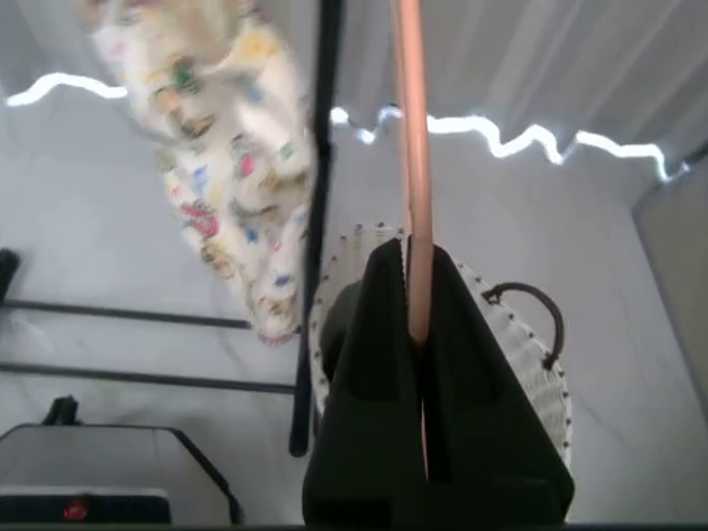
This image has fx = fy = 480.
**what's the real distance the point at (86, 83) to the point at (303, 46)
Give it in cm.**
Approximately 67.8 centimetres.

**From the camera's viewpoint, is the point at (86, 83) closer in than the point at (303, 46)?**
No.

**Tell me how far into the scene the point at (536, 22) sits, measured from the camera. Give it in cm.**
About 117.7 centimetres.

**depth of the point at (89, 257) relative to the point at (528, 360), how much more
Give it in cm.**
About 42.0 centimetres.

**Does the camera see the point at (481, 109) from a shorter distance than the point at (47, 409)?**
No.

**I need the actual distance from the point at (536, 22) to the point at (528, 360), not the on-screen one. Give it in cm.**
About 89.4 centimetres, straight-line.

